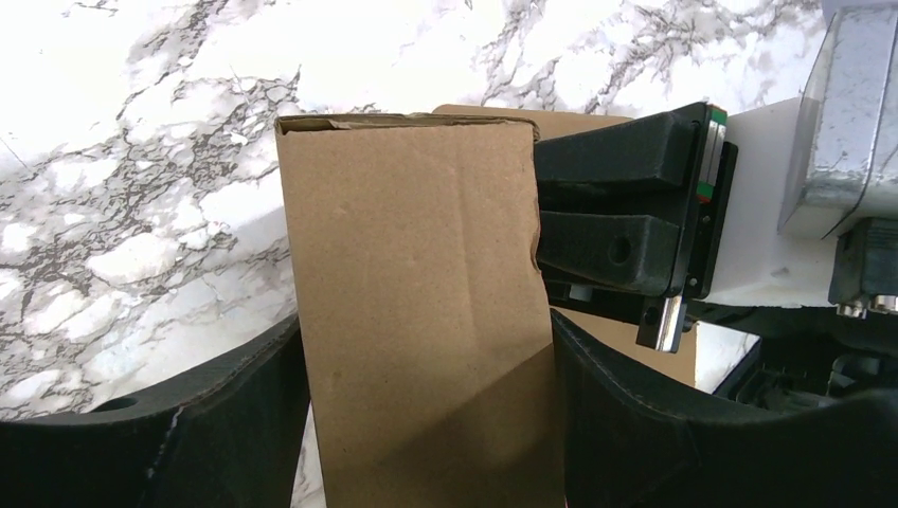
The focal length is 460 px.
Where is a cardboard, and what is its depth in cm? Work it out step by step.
Position in the image: (410, 187)
Edge pixels: (302, 323), (545, 302)
Apparent size = sqrt((545 - 302)^2 + (323 - 302)^2) = 244 px
Actual size: about 6.0 cm
Depth = focal length * actual size / apparent size = 460 * 6.0 / 244 = 11.3 cm
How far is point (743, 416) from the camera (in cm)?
6.1
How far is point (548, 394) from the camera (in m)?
0.119
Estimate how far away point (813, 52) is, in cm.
52.5
